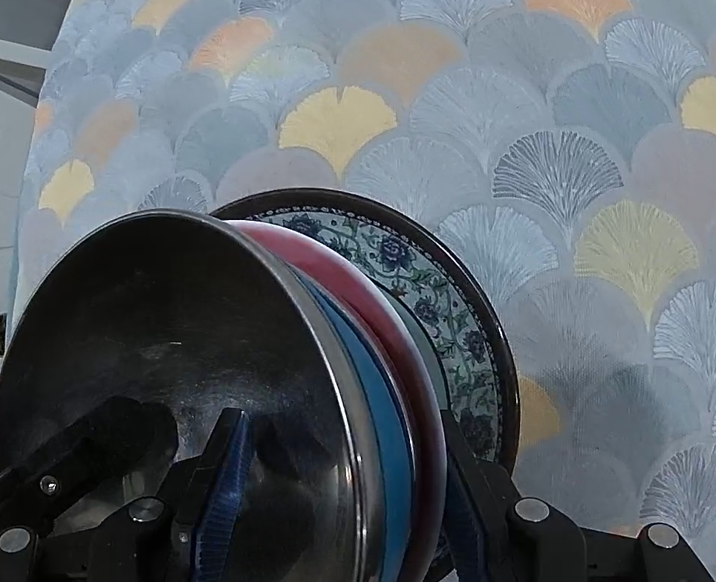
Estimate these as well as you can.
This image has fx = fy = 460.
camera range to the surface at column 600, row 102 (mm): 171
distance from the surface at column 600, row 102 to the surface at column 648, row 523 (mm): 181
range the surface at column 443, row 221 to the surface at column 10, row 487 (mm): 176
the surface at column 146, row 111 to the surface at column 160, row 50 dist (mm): 48
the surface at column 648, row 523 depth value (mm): 144
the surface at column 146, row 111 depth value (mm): 243
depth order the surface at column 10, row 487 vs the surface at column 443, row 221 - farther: surface at column 443, row 221
